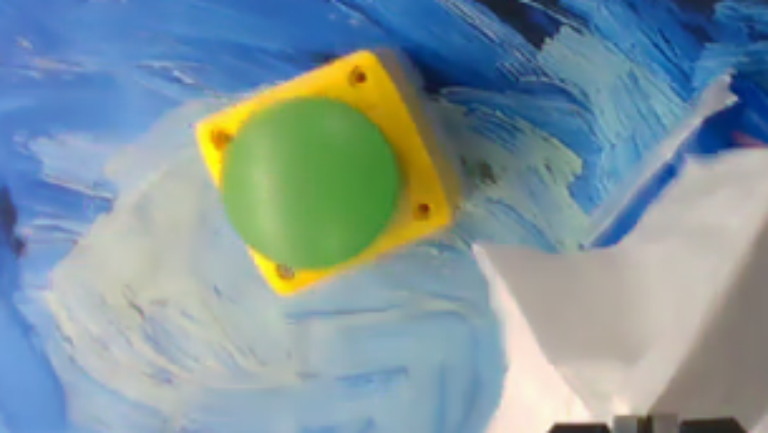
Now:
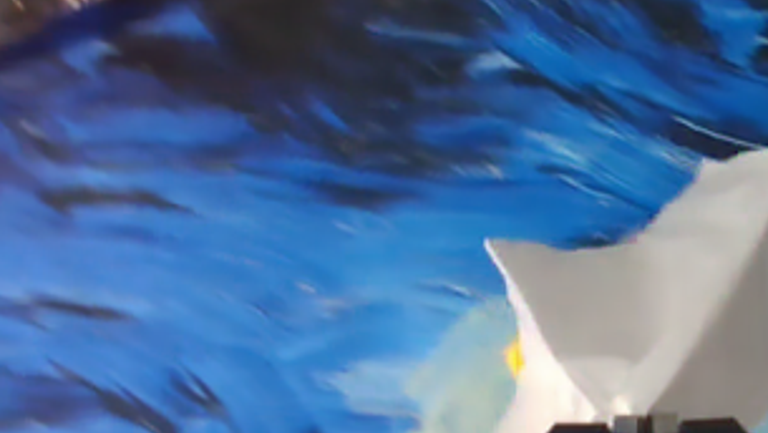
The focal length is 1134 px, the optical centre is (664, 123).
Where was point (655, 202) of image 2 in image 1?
[408, 32]
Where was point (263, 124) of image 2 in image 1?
out of view
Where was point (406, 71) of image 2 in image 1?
out of view
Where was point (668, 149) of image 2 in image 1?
out of view
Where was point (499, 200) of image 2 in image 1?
out of view
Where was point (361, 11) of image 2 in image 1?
out of view
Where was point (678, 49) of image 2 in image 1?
out of view
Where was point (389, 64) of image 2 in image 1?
out of view
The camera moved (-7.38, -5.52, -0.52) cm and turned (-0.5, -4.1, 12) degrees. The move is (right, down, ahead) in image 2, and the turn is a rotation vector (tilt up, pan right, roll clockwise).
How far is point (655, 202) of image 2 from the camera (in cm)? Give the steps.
In image 1: (408, 32)
Lens distortion: small
Corrected for the turn = (408, 32) rotated by (0.5, 4.1, -12) degrees = (477, 70)
Shift in x = 477 - 655 = -178 px
Pixels from centre = 477 - 664 = -187 px
Depth = (focal length · move right - pixels from centre · move ahead) / shift = (1134 · (-7.38) - (-187) · (-0.52)) / (-178) = (-8368.92 - 97.24) / (-178) = -8466.16 / (-178) = 47.6 cm
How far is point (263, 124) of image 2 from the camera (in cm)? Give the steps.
In image 1: out of view, so can't triangulate
Depth ≈ 47.9 cm
